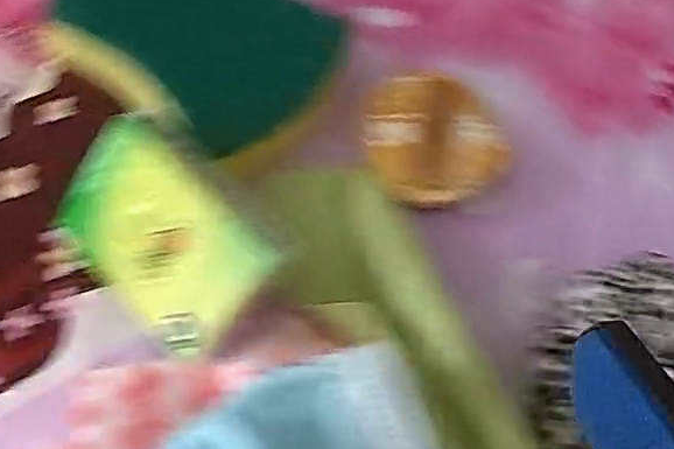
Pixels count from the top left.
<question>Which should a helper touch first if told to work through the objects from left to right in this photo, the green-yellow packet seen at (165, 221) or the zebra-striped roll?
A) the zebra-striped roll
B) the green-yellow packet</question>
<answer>B</answer>
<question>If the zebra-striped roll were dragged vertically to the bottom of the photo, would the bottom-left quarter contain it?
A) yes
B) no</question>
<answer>B</answer>
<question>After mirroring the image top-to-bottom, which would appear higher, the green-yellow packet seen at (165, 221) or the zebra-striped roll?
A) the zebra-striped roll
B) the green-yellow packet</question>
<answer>A</answer>
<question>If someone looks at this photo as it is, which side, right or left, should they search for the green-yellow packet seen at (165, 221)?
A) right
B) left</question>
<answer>B</answer>
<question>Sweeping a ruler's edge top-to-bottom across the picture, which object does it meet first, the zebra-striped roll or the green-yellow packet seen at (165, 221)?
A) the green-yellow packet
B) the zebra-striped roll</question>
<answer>A</answer>
